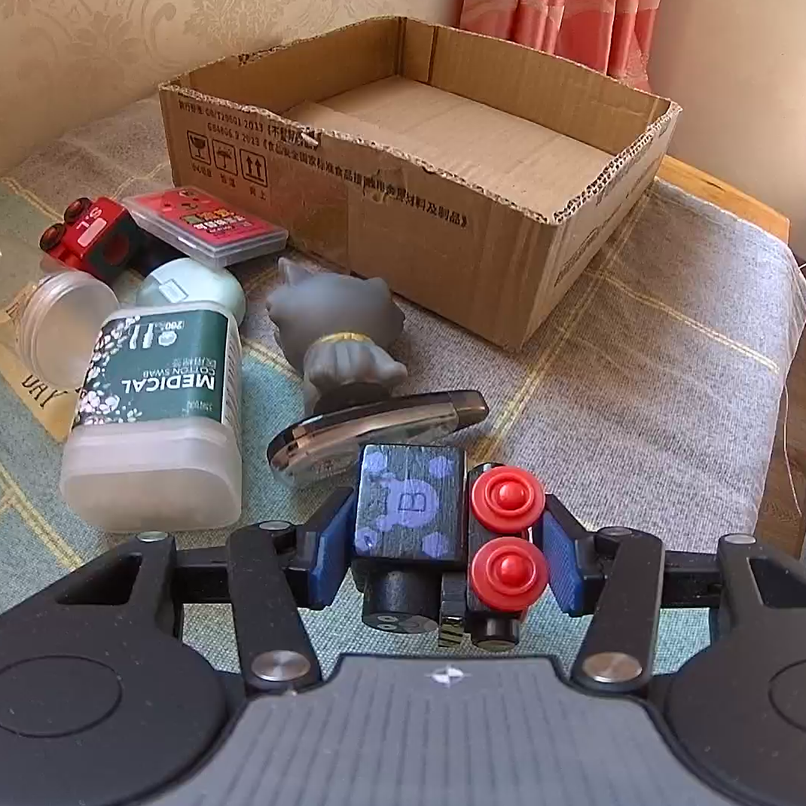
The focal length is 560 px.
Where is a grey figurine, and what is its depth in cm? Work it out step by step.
Location: (334, 324)
Opposite edges: (277, 342), (401, 312)
Span in the image = √((401 - 277)² + (342 - 312)²) = 128 px
Physical span ≈ 5.4 cm
Distance = focal length × physical span / span in the image = 560 × 5.4 / 128 = 23.6 cm
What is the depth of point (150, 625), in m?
0.061
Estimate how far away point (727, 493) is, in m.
0.229
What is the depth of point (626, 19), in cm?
92.6
